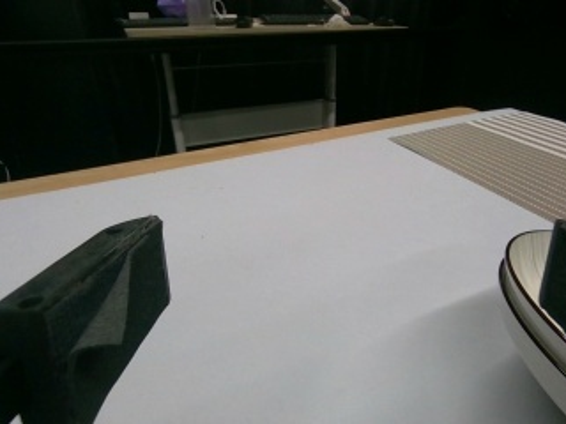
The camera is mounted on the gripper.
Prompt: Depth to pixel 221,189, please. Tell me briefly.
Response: Relative to the camera, pixel 221,189 sits at a depth of 40.7 cm.

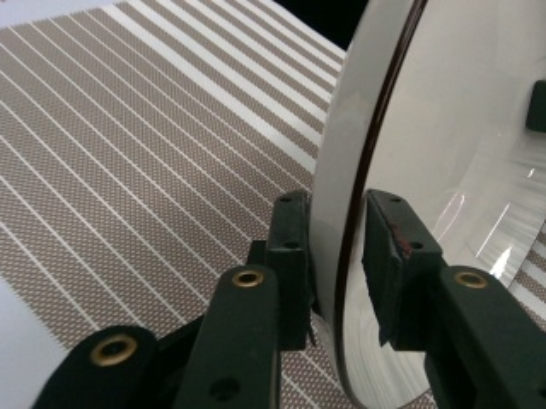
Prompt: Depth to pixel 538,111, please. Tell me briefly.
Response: Relative to the camera, pixel 538,111 sits at a depth of 16.8 cm.

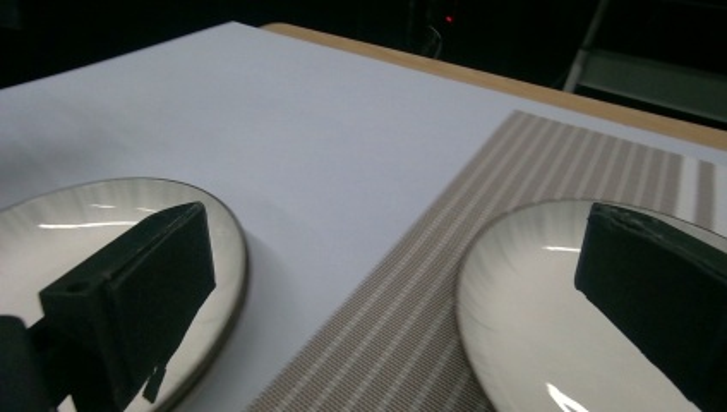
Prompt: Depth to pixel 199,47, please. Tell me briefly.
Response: Relative to the camera, pixel 199,47 sits at a depth of 53.8 cm.

